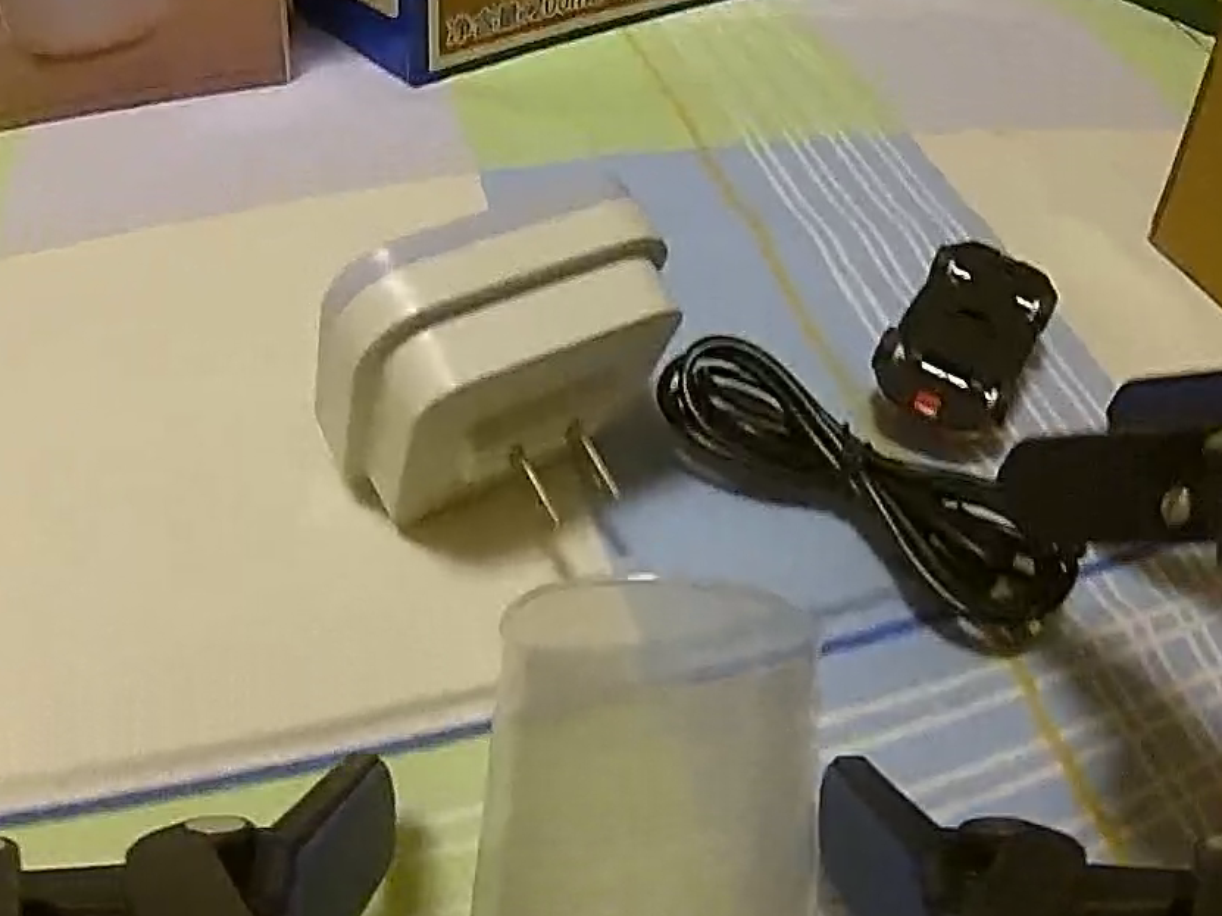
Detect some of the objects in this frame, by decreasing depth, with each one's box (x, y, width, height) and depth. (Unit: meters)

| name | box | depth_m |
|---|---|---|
| black toy car | [873, 241, 184, 193] | 0.235 |
| coiled black cable | [656, 337, 423, 316] | 0.207 |
| white power adapter | [315, 197, 366, 328] | 0.174 |

